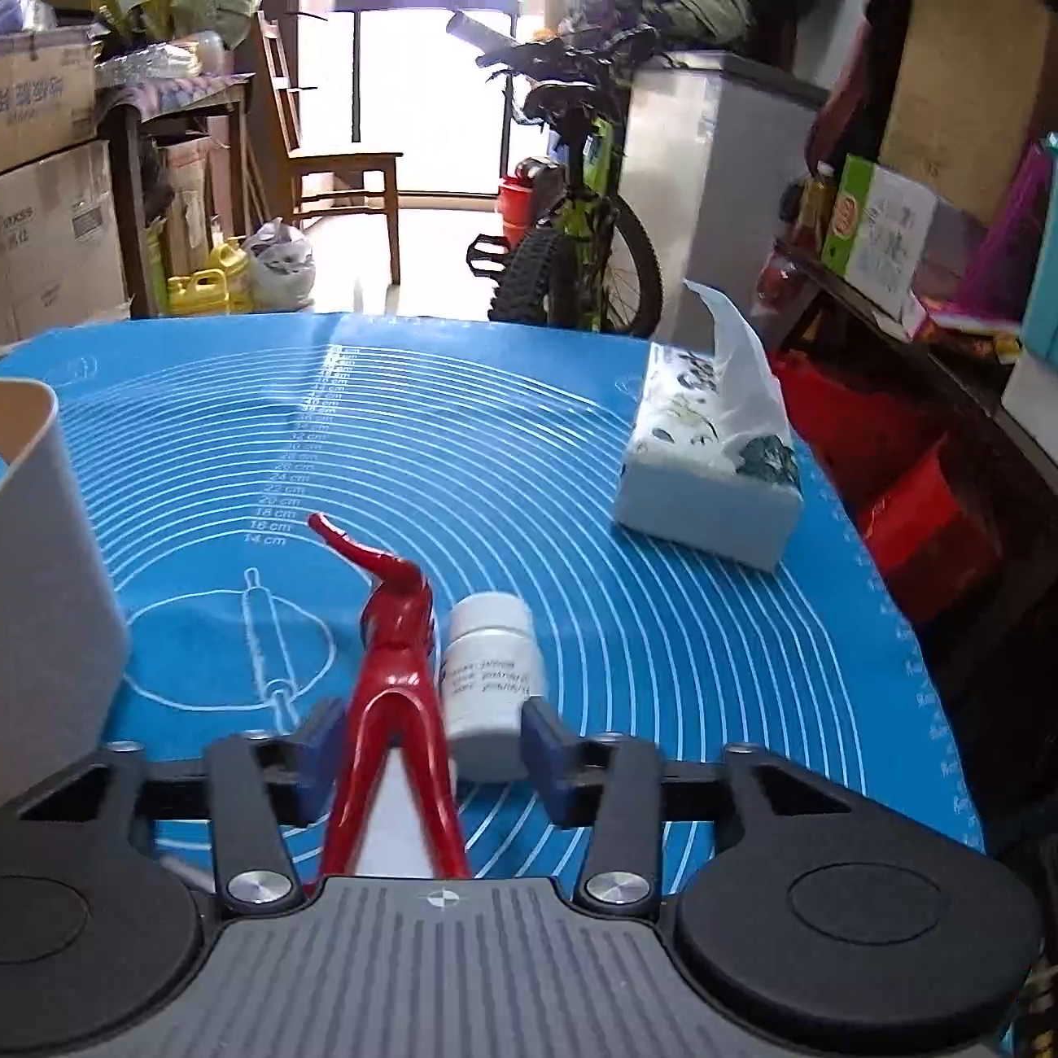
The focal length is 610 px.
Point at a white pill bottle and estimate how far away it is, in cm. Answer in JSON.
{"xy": [489, 676], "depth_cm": 20.2}
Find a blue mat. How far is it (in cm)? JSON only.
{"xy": [529, 423], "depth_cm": 37.6}
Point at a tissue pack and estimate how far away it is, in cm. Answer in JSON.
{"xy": [710, 470], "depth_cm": 26.7}
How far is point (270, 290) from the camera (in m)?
1.542
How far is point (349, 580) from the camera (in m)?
0.278
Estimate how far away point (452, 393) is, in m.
0.398
